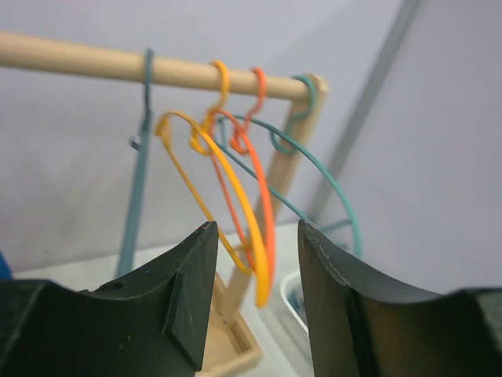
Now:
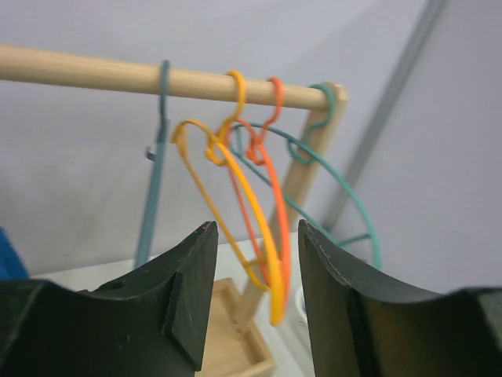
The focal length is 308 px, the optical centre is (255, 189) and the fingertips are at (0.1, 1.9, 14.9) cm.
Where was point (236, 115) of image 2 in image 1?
[220, 106]
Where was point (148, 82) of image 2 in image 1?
[132, 70]
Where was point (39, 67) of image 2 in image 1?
[22, 52]
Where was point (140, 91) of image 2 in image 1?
[125, 79]
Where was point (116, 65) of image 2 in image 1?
[100, 52]
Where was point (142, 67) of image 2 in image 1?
[126, 54]
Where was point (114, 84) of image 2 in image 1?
[99, 71]
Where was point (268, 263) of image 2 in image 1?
[253, 249]
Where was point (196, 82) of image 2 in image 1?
[180, 71]
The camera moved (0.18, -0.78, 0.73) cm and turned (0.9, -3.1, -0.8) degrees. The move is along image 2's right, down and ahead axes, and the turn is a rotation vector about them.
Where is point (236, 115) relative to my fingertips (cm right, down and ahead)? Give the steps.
Match in image 1: (220, 106)
Lens distortion: small
With the camera's turn undone = (220, 106) rotated by (-0.9, 3.1, 0.8) degrees = (238, 111)
Disparity in y = 111 - 115 = -4 px, too small to triangulate
Depth ≈ 34.8 cm
Right of the camera = (x - centre x) * depth / focal length = (236 - 255) * 34.8 / 308 = -2.1 cm
Down from the camera = (y - centre y) * depth / focal length = (115 - 189) * 34.8 / 308 = -8.4 cm
From the fingertips = (right, down, depth) - fingertips = (-2.1, -8.4, 34.8) - (0.1, 1.9, 14.9) = (-2.2, -10.3, 19.9) cm
Between the fingers? no
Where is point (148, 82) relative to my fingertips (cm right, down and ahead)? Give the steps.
Match in image 1: (132, 70)
Lens distortion: small
With the camera's turn undone = (132, 70) rotated by (-0.9, 3.1, 0.8) degrees = (153, 76)
Disparity in y = 76 - 82 = -6 px, too small to triangulate
Depth ≈ 28.7 cm
Right of the camera = (x - centre x) * depth / focal length = (148 - 255) * 28.7 / 308 = -10.0 cm
Down from the camera = (y - centre y) * depth / focal length = (82 - 189) * 28.7 / 308 = -10.0 cm
From the fingertips = (right, down, depth) - fingertips = (-10.0, -10.0, 28.7) - (0.1, 1.9, 14.9) = (-10.1, -11.9, 13.8) cm
Between the fingers? no
